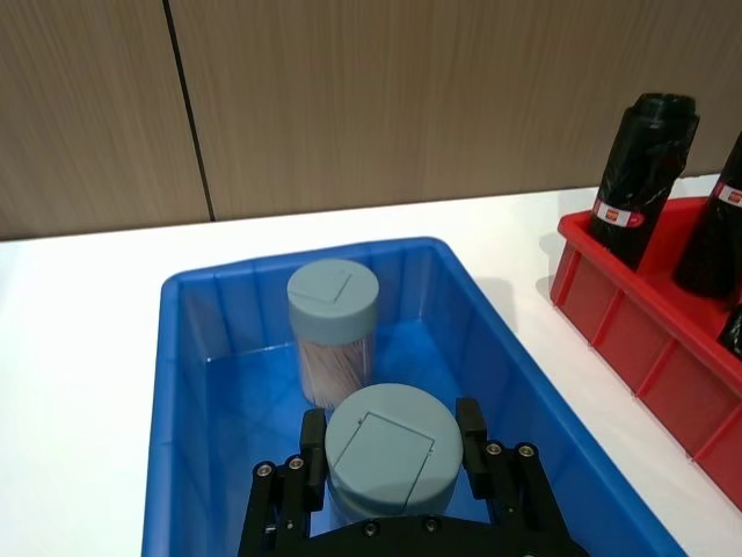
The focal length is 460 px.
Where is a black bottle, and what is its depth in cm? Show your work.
Pixel: (644, 164)
Edge pixels: (613, 254), (670, 94)
Span in pixels = √((670 - 613)² + (254 - 94)²) = 170 px
Actual span ≈ 10.3 cm
Distance from the camera = focal length × actual span / span in pixels = 460 × 10.3 / 170 = 27.9 cm
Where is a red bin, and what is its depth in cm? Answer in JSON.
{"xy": [648, 338], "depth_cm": 28.1}
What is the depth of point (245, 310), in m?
0.28
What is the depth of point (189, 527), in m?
0.17
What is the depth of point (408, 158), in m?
0.47
